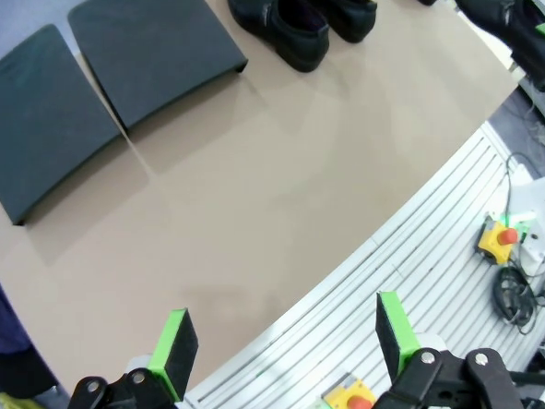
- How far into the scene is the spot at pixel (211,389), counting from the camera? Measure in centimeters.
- 55.0 cm.
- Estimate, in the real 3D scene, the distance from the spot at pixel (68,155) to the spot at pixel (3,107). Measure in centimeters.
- 15.0 cm.
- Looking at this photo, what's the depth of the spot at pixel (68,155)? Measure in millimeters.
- 411 mm.
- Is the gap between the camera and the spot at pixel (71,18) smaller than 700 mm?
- Yes.
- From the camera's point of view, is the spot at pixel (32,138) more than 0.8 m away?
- No.
